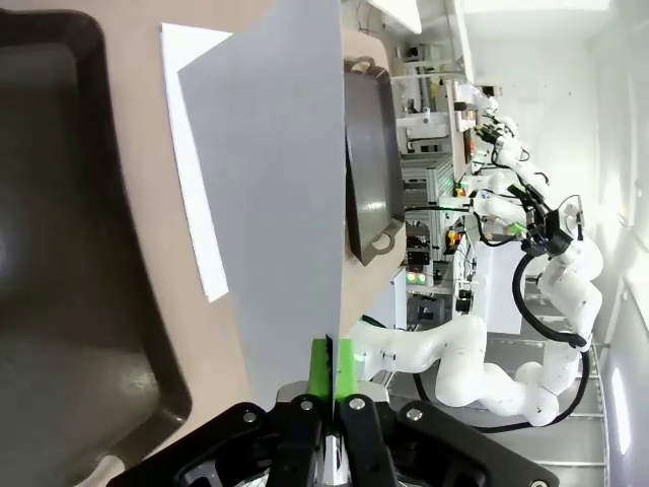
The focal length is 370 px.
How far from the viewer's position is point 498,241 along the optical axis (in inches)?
86.56

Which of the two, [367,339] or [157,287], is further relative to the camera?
[367,339]

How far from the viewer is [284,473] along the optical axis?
74mm

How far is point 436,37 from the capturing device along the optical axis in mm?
3804

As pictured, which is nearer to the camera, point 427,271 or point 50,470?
point 50,470

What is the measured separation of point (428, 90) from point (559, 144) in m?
1.918

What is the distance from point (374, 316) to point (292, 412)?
2.363 m

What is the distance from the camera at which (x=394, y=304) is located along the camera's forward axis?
2320mm

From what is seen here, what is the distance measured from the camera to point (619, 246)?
10.867 feet

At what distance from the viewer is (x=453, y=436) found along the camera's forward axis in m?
0.085

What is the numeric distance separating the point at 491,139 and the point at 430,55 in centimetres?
270.3

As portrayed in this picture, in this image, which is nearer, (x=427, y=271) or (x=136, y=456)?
(x=136, y=456)

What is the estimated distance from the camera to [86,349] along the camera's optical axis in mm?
258

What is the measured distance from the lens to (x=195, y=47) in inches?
13.62

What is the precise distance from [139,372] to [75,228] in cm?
14.7

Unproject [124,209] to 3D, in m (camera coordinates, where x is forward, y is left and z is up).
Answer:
(0.271, 0.161, 0.031)

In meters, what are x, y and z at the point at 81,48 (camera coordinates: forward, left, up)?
(0.222, 0.195, 0.163)

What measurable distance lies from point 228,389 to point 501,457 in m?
0.400

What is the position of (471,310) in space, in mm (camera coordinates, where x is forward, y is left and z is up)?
(2409, -1063, -449)

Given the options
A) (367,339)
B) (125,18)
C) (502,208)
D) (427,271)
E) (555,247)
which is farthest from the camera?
(427,271)

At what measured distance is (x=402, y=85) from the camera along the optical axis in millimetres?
3662

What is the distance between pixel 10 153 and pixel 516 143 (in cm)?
253.8

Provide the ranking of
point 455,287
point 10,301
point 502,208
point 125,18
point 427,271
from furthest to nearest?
point 427,271
point 455,287
point 502,208
point 125,18
point 10,301
